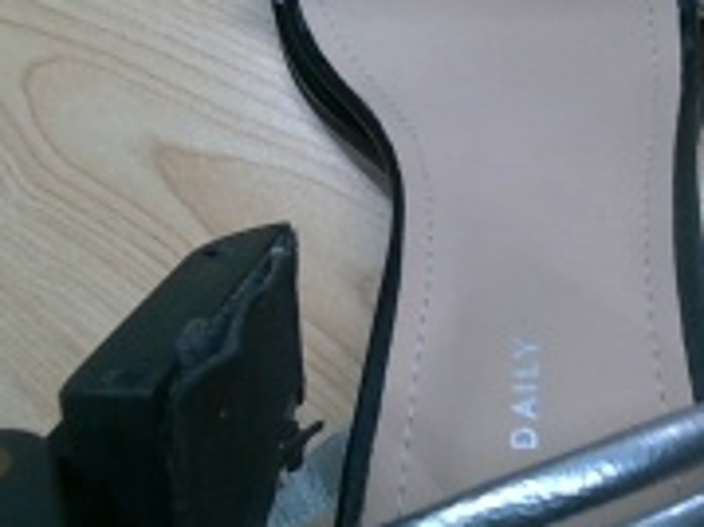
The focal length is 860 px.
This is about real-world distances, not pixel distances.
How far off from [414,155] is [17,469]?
0.09m

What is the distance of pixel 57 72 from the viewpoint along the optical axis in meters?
0.21

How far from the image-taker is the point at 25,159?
0.667 feet

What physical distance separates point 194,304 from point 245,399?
0.01 m

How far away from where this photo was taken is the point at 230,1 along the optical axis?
0.20 m

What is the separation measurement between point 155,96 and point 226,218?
0.119 feet

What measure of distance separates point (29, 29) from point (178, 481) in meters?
0.17

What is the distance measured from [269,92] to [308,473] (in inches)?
3.23

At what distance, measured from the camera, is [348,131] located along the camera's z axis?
174 mm

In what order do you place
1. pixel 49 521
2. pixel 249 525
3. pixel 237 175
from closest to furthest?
pixel 49 521
pixel 249 525
pixel 237 175

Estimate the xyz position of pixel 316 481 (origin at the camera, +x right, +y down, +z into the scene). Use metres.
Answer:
(-0.005, 0.039, 0.158)

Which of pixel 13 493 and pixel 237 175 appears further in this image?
pixel 237 175

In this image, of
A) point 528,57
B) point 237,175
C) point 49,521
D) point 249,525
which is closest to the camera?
point 49,521

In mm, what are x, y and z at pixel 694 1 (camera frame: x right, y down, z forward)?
(64, -49, 151)

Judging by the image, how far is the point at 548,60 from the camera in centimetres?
15.2

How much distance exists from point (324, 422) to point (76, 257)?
0.07 metres

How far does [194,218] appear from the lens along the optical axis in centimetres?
18.6

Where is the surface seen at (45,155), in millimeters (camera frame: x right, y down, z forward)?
(-66, -24, 202)

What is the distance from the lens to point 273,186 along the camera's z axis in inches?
7.21

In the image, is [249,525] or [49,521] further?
[249,525]

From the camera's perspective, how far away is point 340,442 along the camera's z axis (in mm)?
161

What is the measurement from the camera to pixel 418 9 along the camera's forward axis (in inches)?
6.56
